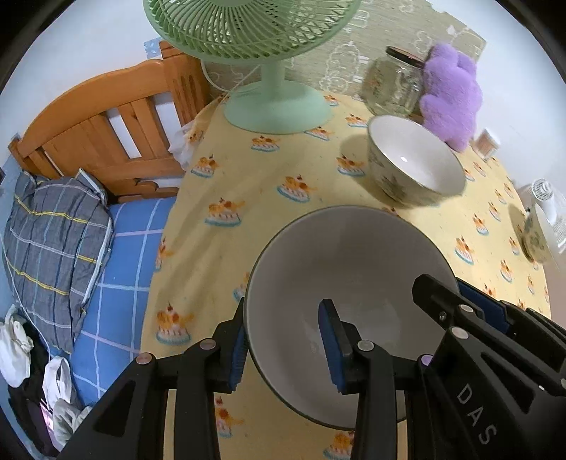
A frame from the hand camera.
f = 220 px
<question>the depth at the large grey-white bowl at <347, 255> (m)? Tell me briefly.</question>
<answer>Close to 0.132 meters.</answer>
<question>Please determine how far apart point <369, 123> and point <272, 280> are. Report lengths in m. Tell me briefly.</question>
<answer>0.191 meters or so.</answer>
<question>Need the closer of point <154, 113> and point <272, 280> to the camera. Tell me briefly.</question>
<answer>Point <272, 280> is in front.</answer>
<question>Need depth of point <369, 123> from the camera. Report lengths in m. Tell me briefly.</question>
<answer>About 0.189 meters.</answer>
